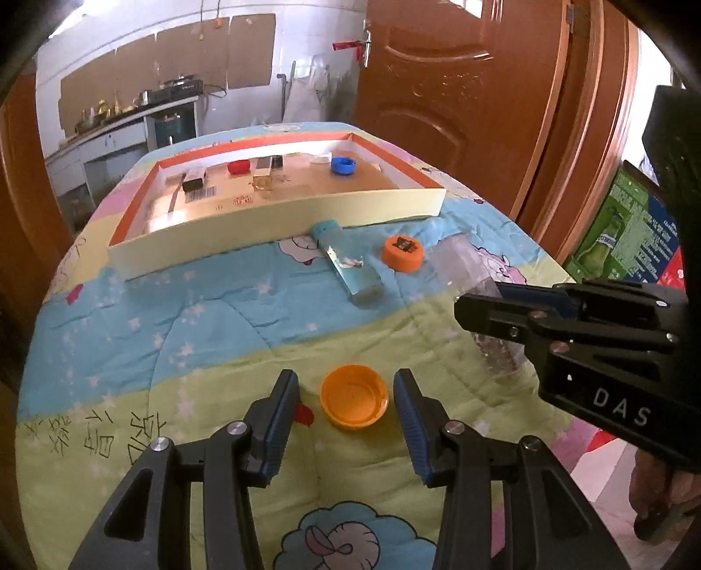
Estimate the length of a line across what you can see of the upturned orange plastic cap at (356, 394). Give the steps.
Actual size ≈ 3.1 cm
Edge pixels: (321, 407), (386, 385)
Size in pixels = √((386 − 321)² + (407 − 385)²) = 69 px
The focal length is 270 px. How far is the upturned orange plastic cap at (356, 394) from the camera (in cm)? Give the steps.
Distance from the camera = focal length × actual size ÷ size in pixels = 270 × 3.1 ÷ 69 = 12.1 cm
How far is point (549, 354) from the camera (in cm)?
6.4
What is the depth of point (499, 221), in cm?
28.1
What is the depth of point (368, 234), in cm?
21.4
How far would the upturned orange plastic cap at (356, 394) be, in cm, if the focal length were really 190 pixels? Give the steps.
Distance from the camera = focal length × actual size ÷ size in pixels = 190 × 3.1 ÷ 69 = 8.5 cm
